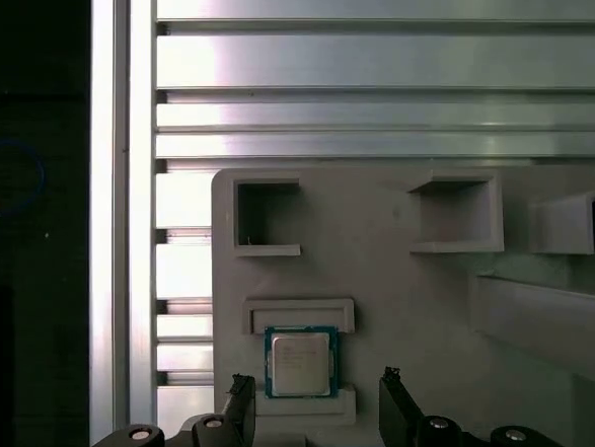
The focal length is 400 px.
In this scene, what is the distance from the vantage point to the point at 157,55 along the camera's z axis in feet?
0.757

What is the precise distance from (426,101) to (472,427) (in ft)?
0.608

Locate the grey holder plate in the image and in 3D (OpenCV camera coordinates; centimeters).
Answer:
(397, 279), at (5.5, 3.1, 22.0)

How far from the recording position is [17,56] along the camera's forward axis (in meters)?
1.082

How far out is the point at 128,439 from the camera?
0.318 feet

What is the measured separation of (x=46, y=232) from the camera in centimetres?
106.1

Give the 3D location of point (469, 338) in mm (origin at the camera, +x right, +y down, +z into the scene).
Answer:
(95, 63, 220)

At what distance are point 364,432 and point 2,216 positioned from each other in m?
1.191

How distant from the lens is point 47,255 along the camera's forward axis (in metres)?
1.058

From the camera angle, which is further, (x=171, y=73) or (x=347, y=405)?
(x=171, y=73)

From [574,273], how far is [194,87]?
0.787ft

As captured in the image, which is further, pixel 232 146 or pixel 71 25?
pixel 71 25

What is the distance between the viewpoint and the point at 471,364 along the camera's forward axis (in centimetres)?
21.9

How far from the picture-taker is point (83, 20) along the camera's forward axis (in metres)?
1.088

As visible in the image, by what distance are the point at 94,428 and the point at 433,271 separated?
208 mm

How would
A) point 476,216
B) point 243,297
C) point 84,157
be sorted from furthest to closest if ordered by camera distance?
point 84,157 > point 243,297 > point 476,216

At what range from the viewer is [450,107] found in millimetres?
233

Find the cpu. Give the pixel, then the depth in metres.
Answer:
(302, 363), 0.203 metres

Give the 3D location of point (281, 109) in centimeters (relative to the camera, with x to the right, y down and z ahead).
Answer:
(-0.9, -6.5, 23.1)
